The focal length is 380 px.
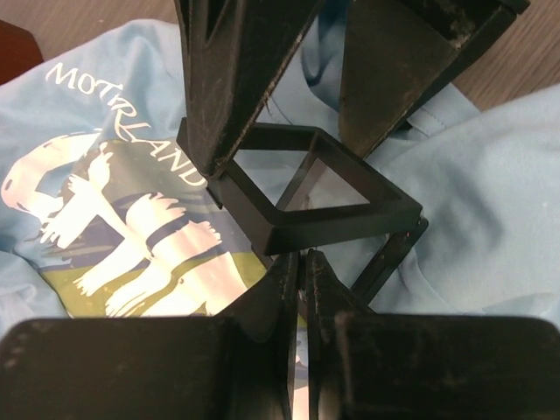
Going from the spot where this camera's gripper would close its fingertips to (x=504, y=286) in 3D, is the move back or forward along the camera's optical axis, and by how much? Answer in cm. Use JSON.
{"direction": "back", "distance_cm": 1.9}

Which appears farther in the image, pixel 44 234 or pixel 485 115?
pixel 44 234

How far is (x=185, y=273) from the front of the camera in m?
0.216

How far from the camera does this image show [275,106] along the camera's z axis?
19.7cm

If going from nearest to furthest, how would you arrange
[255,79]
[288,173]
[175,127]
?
[255,79]
[288,173]
[175,127]

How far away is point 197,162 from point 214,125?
0.016 metres

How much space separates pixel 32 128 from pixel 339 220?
0.257 m

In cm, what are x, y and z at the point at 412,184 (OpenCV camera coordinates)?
(5.5, -1.1, 15.2)

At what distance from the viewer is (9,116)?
275 millimetres

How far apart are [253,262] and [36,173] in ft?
0.594

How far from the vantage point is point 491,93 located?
0.586ft

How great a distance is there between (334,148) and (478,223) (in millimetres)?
66

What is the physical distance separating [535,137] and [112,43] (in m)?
0.240

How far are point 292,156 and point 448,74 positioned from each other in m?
0.080

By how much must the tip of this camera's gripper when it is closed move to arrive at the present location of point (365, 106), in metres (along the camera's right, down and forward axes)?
(0.028, -0.062, 0.006)

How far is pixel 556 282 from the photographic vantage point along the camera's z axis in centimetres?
12.8

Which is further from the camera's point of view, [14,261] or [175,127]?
[14,261]

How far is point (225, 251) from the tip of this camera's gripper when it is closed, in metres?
0.083

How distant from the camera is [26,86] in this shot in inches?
10.61

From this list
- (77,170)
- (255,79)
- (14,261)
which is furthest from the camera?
(14,261)

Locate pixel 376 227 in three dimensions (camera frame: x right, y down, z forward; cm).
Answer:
(3.3, 0.6, 12.5)

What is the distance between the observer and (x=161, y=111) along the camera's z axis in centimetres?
23.9

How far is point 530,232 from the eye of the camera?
0.416 ft

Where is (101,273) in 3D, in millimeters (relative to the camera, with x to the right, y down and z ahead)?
(-120, 43, 263)

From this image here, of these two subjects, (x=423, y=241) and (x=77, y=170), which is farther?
(x=77, y=170)

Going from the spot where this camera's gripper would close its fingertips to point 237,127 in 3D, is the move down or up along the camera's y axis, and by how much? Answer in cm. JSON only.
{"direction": "up", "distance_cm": 4.1}

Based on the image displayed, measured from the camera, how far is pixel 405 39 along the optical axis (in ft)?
0.456
